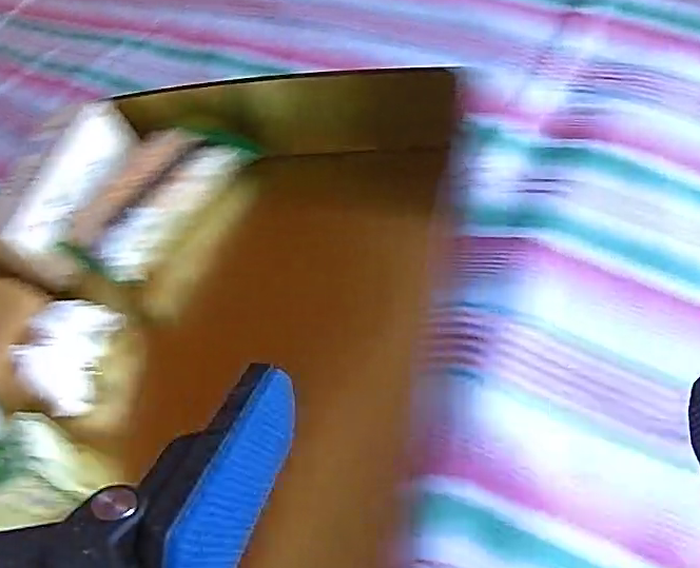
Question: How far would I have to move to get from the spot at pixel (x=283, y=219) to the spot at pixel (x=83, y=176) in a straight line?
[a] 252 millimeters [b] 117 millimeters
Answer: b

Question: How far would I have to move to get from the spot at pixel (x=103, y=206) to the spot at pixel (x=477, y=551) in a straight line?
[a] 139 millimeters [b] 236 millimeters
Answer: b

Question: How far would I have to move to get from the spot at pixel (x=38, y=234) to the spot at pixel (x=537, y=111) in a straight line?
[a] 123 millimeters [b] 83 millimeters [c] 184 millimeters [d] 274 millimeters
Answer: d

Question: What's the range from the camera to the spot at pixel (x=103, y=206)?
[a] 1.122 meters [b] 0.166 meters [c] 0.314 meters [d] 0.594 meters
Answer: c

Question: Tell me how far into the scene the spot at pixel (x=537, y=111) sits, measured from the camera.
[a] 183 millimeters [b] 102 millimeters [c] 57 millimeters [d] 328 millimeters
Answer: d

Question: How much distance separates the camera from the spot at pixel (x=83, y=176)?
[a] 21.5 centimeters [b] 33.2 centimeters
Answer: b

